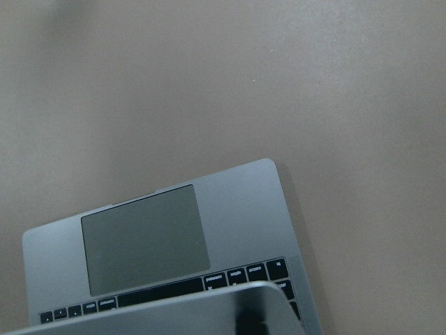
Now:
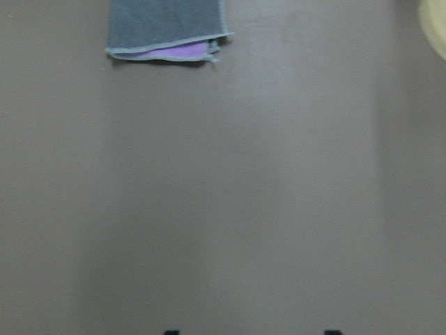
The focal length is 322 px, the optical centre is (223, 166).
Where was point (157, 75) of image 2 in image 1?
out of view
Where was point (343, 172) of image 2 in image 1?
out of view
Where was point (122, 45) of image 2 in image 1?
out of view
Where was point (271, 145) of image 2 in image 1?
out of view
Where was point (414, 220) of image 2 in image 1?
out of view
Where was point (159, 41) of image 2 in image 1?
out of view
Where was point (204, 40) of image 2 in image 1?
out of view
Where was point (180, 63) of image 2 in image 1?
out of view
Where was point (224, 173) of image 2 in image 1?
out of view
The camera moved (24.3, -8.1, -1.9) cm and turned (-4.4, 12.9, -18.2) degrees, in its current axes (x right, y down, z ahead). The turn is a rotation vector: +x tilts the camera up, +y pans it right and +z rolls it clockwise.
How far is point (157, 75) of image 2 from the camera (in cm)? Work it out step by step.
Match in image 1: out of view, so can't triangulate
Estimated depth ≈ 35.7 cm
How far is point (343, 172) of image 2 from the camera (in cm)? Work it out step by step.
Match in image 1: out of view, so can't triangulate
Estimated depth ≈ 34.2 cm
